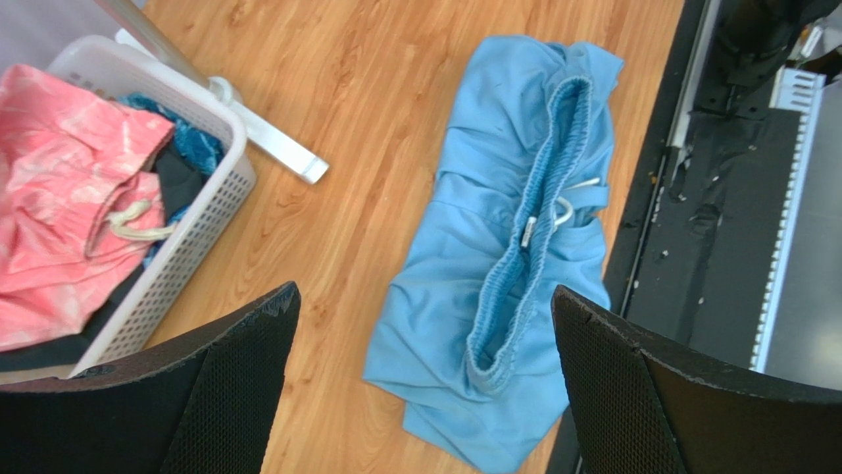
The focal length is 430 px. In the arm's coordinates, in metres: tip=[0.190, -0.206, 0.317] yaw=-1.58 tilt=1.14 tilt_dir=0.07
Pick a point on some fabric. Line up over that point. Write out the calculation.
Fabric: at (443, 346)
Spot straight below the gripper: (470, 330)
Gap right in the picture ≈ -0.028 m
Gap up in the picture ≈ -0.014 m
Picture right, in the arm's axes = (cos(yaw), sin(yaw)) = (cos(-1.58), sin(-1.58)) = (-0.009, -1.000)
Picture up, in the arm's axes = (-sin(yaw), cos(yaw)) = (1.000, -0.009)
Move = gap right · picture right + gap up · picture up = -0.028 · (-0.009, -1.000) + (-0.014) · (1.000, -0.009) = (-0.014, 0.028) m
New position = tip + move = (0.190, -0.206) + (-0.014, 0.028) = (0.176, -0.178) m
Distance to move = √((-0.014)² + 0.028²) = 0.031 m
Lined up before the move (within 0.02 m)? 0.031 ≥ 0.02, so no
